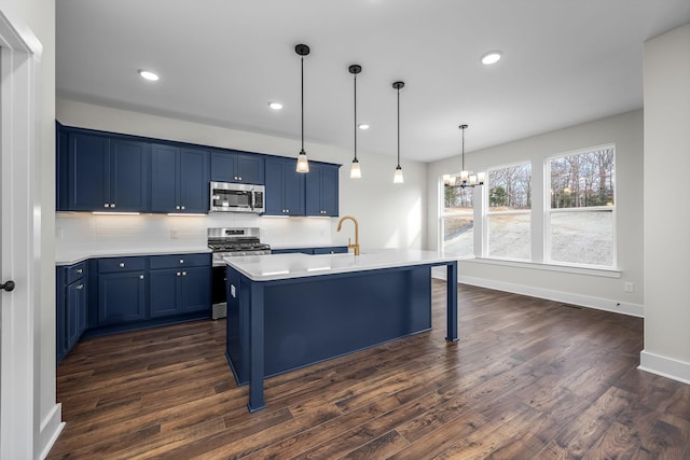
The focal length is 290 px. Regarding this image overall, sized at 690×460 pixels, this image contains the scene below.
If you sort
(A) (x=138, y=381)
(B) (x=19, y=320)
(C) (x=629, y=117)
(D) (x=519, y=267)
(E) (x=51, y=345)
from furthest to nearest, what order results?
(D) (x=519, y=267), (C) (x=629, y=117), (A) (x=138, y=381), (E) (x=51, y=345), (B) (x=19, y=320)

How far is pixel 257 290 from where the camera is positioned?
1.91 meters

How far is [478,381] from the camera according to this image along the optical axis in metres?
2.31

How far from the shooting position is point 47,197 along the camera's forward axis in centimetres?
169

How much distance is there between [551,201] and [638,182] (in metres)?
1.12

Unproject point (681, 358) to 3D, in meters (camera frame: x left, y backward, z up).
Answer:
(-2.69, -2.33, -1.02)

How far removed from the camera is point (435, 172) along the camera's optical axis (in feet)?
22.7

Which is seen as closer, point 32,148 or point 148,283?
point 32,148

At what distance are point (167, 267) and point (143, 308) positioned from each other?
0.53m

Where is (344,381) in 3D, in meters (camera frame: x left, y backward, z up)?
(0.00, -2.29, -1.19)

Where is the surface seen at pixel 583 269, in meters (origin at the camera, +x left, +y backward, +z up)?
(-3.62, -4.43, -0.61)

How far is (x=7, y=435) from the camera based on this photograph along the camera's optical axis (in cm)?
142

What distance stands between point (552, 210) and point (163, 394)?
18.8 feet

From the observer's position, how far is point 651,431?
1761mm

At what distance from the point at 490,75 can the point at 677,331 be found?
2.75 metres

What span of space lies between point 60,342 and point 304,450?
248cm

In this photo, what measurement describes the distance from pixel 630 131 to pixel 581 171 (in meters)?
0.76

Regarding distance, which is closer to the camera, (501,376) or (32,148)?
(32,148)

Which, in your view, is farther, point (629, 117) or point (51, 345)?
point (629, 117)

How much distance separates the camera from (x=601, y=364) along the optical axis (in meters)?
2.59

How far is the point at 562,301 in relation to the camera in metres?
4.65

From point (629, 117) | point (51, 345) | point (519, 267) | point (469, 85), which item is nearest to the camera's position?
point (51, 345)

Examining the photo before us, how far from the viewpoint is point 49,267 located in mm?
1711
